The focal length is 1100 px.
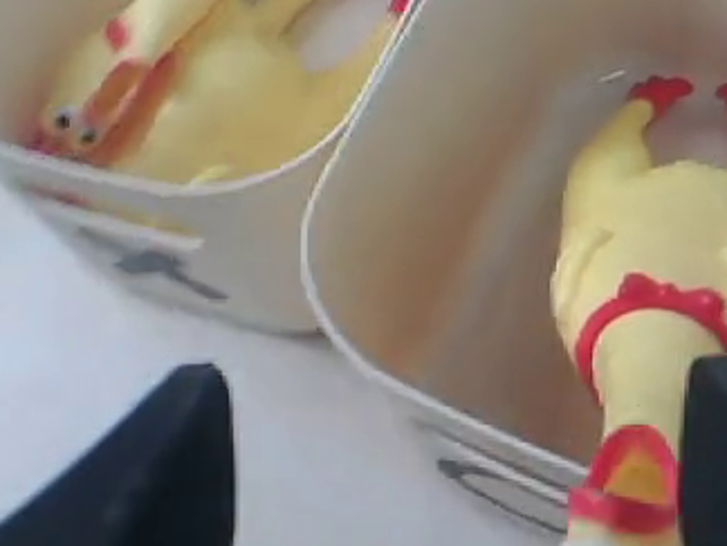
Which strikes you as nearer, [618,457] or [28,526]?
[28,526]

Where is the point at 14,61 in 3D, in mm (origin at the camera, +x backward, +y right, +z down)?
(-448, -138, -84)

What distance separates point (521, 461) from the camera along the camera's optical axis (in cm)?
32.5

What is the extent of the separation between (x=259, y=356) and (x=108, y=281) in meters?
0.081

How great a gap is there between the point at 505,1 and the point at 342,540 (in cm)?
21.9

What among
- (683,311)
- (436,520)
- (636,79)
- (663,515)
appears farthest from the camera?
(636,79)

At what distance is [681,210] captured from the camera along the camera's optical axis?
1.159ft

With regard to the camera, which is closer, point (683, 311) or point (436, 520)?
point (683, 311)

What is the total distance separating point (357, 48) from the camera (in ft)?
1.748

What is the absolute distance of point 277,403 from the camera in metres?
0.473

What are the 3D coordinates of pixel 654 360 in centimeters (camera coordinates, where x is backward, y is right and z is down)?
(-30.2, 8.0, 2.4)

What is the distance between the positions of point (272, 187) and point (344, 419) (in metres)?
0.140

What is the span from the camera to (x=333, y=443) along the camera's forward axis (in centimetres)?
46.2

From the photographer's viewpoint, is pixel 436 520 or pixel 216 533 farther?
pixel 436 520

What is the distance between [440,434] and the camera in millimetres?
363

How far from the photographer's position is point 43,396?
1.612 feet

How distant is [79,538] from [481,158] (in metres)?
0.379

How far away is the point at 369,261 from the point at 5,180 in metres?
0.136

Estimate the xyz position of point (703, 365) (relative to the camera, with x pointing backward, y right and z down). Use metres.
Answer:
(-0.112, 0.035, 0.009)

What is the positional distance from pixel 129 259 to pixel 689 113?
0.829 ft

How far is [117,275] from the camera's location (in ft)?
1.608

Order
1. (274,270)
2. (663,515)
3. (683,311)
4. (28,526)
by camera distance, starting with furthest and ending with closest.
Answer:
1. (274,270)
2. (683,311)
3. (663,515)
4. (28,526)

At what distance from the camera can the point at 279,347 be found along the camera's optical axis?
484mm
